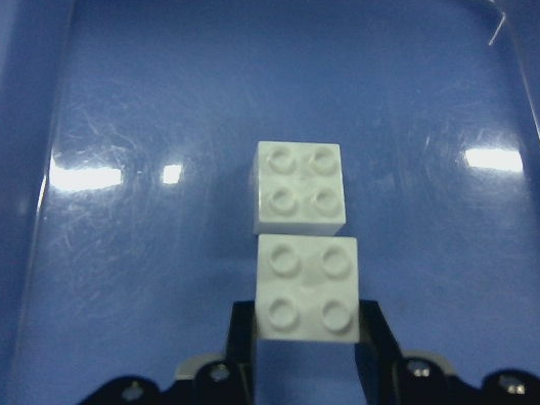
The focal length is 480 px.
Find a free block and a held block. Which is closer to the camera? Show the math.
Free block: at (298, 184), depth ≈ 17.6 cm
Held block: at (307, 289), depth ≈ 14.6 cm
Comparison: 14.6 < 17.6
Answer: held block
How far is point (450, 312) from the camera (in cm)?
18.5
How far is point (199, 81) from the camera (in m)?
0.21
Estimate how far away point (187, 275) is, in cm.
17.7
